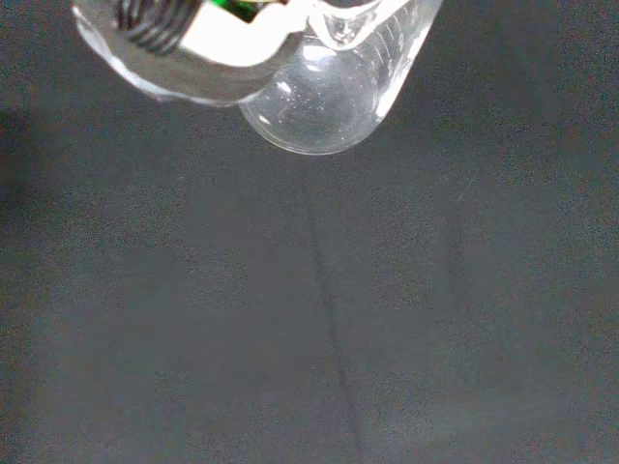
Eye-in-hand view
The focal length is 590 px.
### between the spot at <532, 28> and the spot at <470, 410> which is further from camera
the spot at <532, 28>

### farther from camera: the spot at <545, 126> than the spot at <306, 327>? (Y/N)
Y

### What is the distance between the spot at <202, 248> and the spot at <470, 410>, measured point to point in inches?
~7.9 inches

### Estimate the camera's range to the spot at <202, 248>. I need it in inches.
~15.5 inches

### Give me the depth of the spot at <564, 251>. I need it in inches.
~16.6 inches

